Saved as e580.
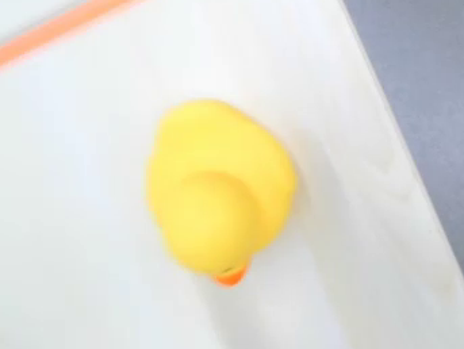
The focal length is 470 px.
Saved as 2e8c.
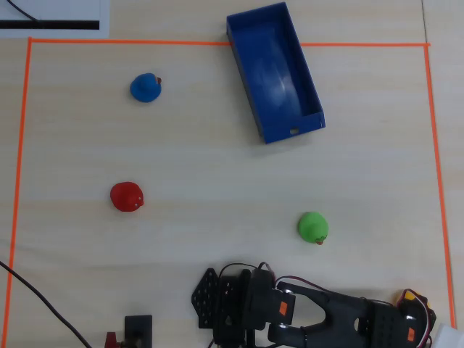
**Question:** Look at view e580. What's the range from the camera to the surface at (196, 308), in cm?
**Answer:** Approximately 20.3 cm

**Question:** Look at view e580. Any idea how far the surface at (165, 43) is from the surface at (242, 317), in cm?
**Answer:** Approximately 13.0 cm

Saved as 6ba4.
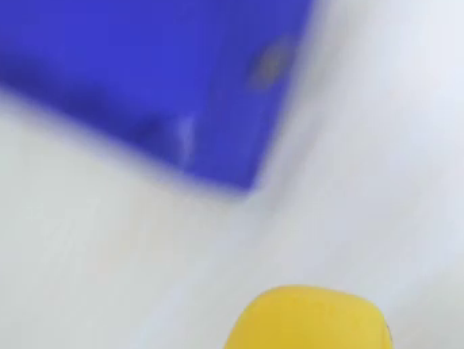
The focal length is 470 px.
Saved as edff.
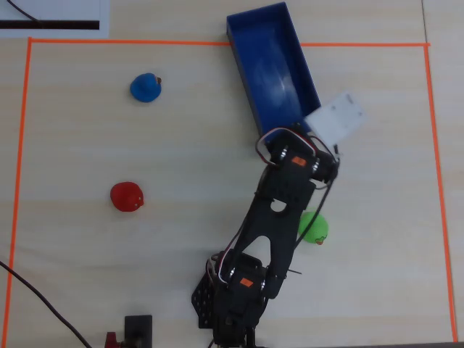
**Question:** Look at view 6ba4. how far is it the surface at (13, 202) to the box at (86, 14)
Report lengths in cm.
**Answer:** Approximately 11.7 cm

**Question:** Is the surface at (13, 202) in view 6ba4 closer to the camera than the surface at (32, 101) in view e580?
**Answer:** No

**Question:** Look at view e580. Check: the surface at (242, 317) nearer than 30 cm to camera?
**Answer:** Yes

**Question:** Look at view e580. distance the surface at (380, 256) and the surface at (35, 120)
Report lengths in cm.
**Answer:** Approximately 17.1 cm

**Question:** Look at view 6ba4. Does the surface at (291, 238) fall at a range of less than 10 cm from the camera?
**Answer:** No

